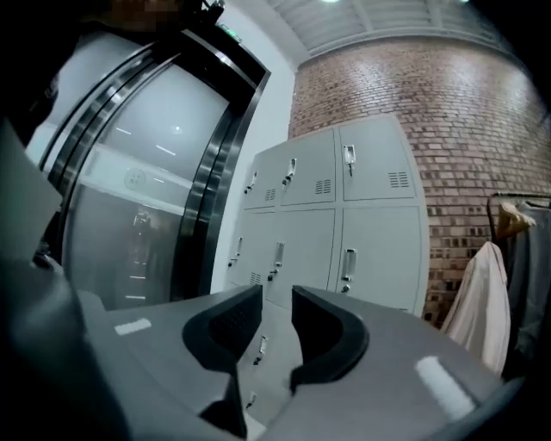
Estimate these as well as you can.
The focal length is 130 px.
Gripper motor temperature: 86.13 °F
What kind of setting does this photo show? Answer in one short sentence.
It is an indoor space with metal lockers, a glass door and hanging clothes.
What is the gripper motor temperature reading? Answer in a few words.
86.13 °F
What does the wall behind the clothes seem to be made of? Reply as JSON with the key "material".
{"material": "brick"}
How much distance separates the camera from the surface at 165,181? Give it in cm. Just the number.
65.6
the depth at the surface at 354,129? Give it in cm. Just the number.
49.9
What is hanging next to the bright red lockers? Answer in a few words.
Clothes, but the lockers are light grey.
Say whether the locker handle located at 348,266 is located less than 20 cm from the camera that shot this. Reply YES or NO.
NO
